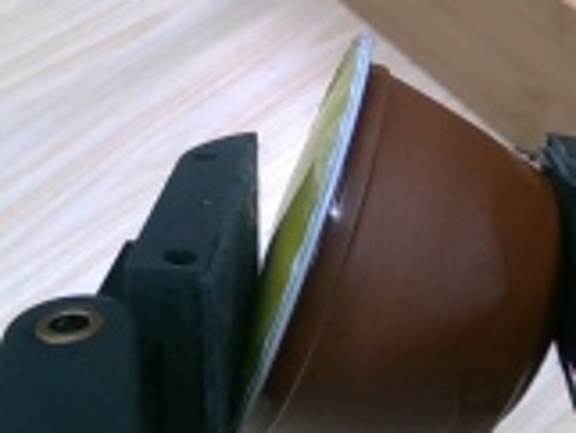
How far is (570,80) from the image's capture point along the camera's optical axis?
0.220 metres

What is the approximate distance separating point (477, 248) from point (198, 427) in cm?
3.4

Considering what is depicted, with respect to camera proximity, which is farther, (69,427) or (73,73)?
(73,73)

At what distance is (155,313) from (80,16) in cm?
27.7

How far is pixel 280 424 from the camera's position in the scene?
0.086m

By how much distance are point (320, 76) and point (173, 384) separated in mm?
228

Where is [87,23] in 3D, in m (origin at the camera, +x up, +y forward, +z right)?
(0.080, 0.322, -0.082)

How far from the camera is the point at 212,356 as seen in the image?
7.6 cm

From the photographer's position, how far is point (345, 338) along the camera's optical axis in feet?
0.262

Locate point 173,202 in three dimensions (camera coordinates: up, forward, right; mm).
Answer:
(2, 86, -12)

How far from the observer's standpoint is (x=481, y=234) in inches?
3.31

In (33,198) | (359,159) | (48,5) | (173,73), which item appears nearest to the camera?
(359,159)

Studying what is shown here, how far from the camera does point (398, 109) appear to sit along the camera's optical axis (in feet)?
0.282

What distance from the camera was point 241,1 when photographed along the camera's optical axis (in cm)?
31.9

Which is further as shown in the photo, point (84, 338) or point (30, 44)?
point (30, 44)

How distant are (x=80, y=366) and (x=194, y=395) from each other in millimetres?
15

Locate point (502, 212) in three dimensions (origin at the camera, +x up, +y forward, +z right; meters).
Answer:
(0.000, 0.086, 0.024)

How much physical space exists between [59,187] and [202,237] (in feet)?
0.701

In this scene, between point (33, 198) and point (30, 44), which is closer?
point (33, 198)

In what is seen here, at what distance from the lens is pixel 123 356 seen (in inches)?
2.63

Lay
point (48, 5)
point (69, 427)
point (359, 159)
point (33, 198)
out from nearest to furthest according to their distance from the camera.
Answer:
point (69, 427) < point (359, 159) < point (33, 198) < point (48, 5)

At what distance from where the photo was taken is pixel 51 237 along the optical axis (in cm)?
26.9
